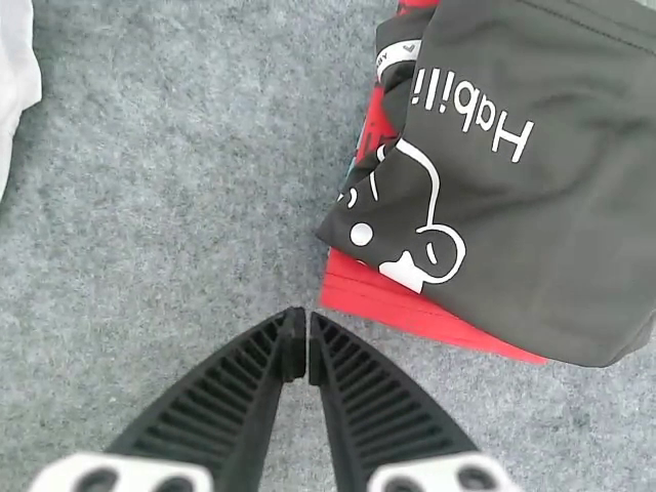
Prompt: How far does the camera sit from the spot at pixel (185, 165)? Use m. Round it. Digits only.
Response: 0.24

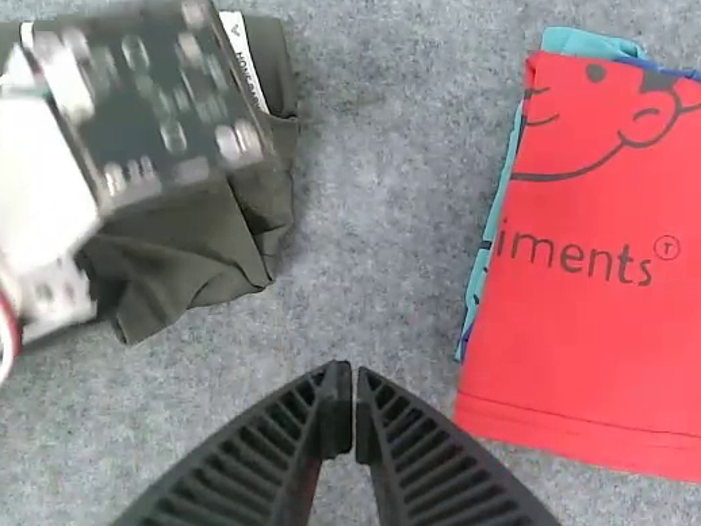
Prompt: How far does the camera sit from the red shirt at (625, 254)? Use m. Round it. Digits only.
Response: 0.26

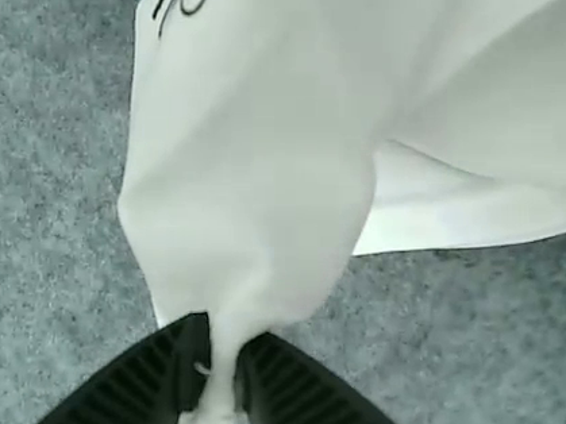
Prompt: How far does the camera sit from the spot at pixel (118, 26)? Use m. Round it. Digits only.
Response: 0.18

